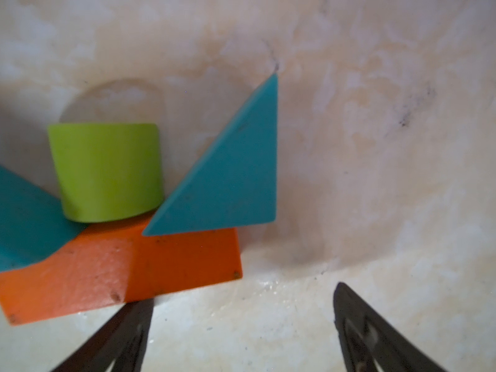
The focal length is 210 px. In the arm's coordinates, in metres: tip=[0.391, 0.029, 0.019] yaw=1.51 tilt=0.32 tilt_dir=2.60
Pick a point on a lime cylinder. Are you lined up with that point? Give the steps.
Lime cylinder: at (107, 172)
Where the gripper would land: (236, 290)
Offset right in the image ≈ -0.047 m
Offset up in the image ≈ 0.058 m
Image right, in the arm's axes = (cos(yaw), sin(yaw)) = (cos(1.51), sin(1.51)) = (0.061, 0.998)
Image up, in the arm's axes = (-sin(yaw), cos(yaw)) = (-0.998, 0.061)
Move = offset right * image right + offset up * image up = -0.047 * (0.061, 0.998) + 0.058 * (-0.998, 0.061) = (-0.061, -0.043) m
Goal = tip + move = (0.391, 0.029) + (-0.061, -0.043) = (0.330, -0.014) m
Length of the move = sqrt((-0.061)^2 + (-0.043)^2) = 0.075 m
Lined up (within 0.02 m)? 0.075 >= 0.02, so no
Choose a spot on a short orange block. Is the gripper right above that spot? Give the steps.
Short orange block: at (166, 264)
Where the gripper would land: (236, 290)
Offset right in the image ≈ -0.031 m
Offset up in the image ≈ 0.024 m
Image right, in the arm's axes = (cos(yaw), sin(yaw)) = (cos(1.51), sin(1.51)) = (0.061, 0.998)
Image up, in the arm's axes = (-sin(yaw), cos(yaw)) = (-0.998, 0.061)
Move = offset right * image right + offset up * image up = -0.031 * (0.061, 0.998) + 0.024 * (-0.998, 0.061) = (-0.026, -0.029) m
Goal = tip + move = (0.391, 0.029) + (-0.026, -0.029) = (0.365, 0.000) m
Length of the move = sqrt((-0.026)^2 + (-0.029)^2) = 0.039 m
Lined up (within 0.02 m)? 0.039 >= 0.02, so no
